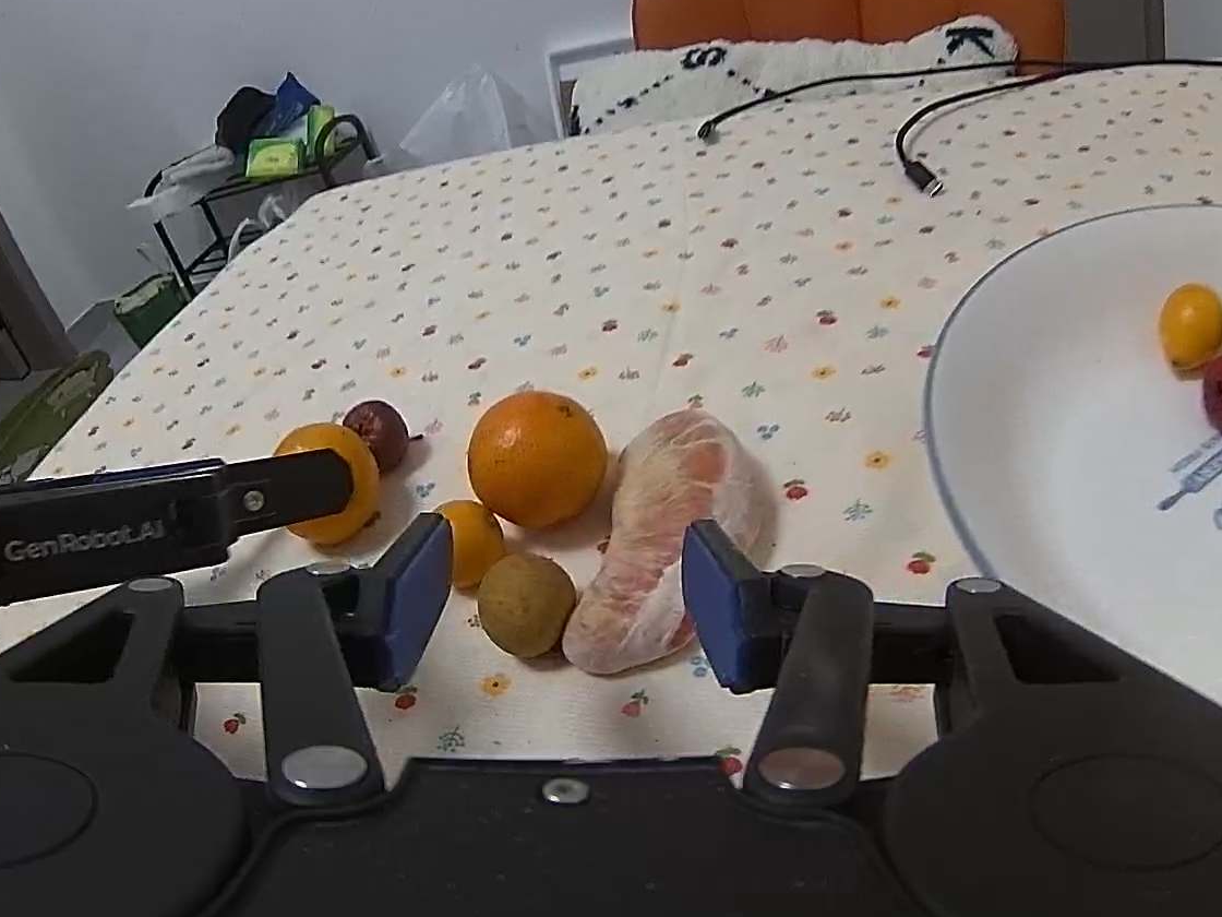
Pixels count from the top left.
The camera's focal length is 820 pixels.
Input: Sweeping across the picture rightward, which of the peeled pomelo segment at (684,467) or the yellow fruit at (478,542) gets touched first?
Output: The yellow fruit
Input: To slide the yellow fruit at (478,542) horizontally in the image until it touches the peeled pomelo segment, which way does the yellow fruit at (478,542) move, right or left?
Output: Right
Input: If you had to point to where the white plate at (1073,453) isn't, would you point right or left of centre?
Output: Left
